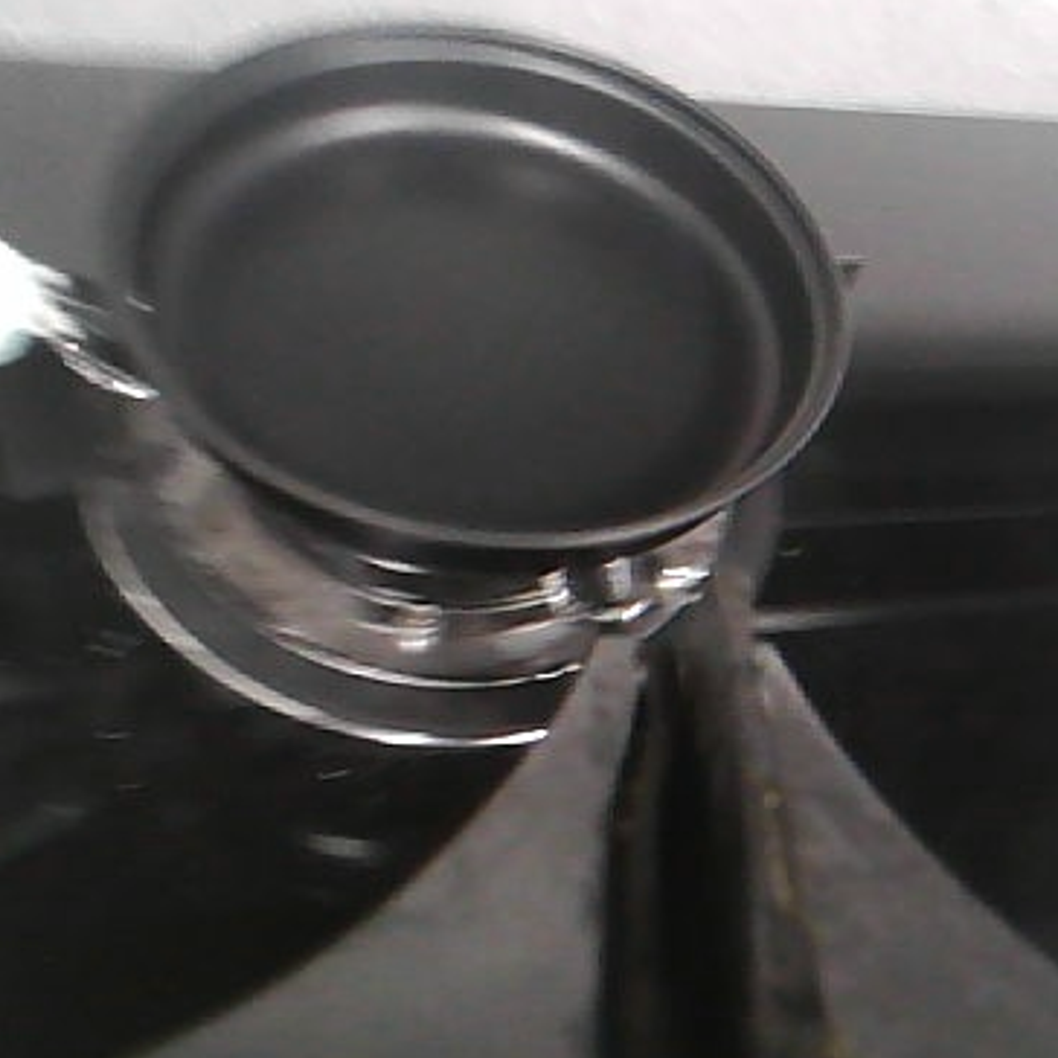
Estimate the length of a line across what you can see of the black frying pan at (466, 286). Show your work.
Physical size ≈ 15.6 cm
Edge pixels: (118, 263), (843, 318)
Apparent size = √((843 − 118)² + (318 − 263)²) = 727 px
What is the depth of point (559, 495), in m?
0.31
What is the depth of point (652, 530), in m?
0.27
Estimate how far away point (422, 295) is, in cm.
34.2
